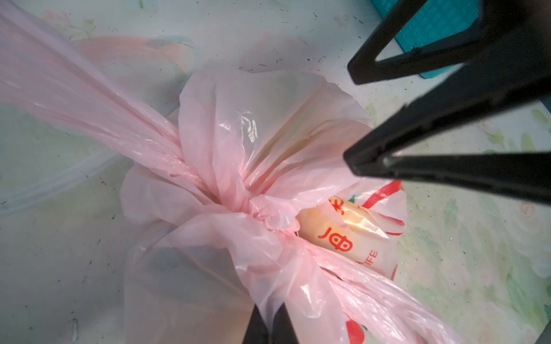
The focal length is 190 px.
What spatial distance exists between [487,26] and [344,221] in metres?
0.11

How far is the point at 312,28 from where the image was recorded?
29.8 centimetres

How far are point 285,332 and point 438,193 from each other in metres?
0.31

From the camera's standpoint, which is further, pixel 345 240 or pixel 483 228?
pixel 483 228

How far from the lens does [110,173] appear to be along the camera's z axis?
0.20 metres

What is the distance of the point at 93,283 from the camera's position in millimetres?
175

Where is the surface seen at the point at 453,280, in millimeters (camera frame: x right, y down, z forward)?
(235, 109, 244)

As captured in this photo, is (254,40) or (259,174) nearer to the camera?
(259,174)

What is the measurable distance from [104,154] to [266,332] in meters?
0.23

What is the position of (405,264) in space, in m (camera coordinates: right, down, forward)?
(0.168, 0.088, 0.236)

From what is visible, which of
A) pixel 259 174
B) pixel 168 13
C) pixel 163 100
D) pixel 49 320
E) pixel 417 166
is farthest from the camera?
pixel 168 13

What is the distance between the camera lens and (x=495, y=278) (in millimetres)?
257

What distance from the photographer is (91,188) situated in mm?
192

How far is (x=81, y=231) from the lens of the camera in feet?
0.60

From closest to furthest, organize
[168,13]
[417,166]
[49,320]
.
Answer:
1. [417,166]
2. [49,320]
3. [168,13]

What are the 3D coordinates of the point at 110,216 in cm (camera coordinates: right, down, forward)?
(-15.5, 2.6, 19.0)

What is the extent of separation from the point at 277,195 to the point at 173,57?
23.7 cm

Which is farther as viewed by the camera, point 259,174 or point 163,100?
point 163,100

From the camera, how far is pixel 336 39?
301 millimetres

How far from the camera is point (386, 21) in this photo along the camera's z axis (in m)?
0.09

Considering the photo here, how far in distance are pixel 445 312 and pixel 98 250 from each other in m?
0.39

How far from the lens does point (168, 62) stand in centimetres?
23.9

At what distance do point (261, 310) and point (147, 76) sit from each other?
0.879 ft
